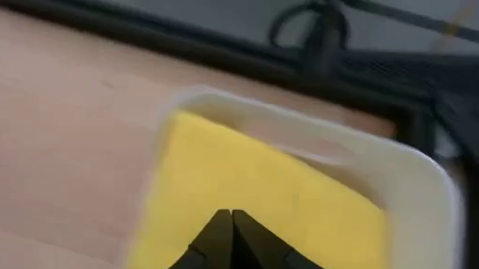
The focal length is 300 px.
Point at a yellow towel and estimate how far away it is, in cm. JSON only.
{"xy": [219, 171], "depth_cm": 14.5}
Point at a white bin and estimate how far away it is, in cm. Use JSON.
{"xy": [385, 170], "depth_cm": 14.8}
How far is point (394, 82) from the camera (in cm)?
21.7
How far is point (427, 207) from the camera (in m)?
0.139
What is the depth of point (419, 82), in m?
0.219
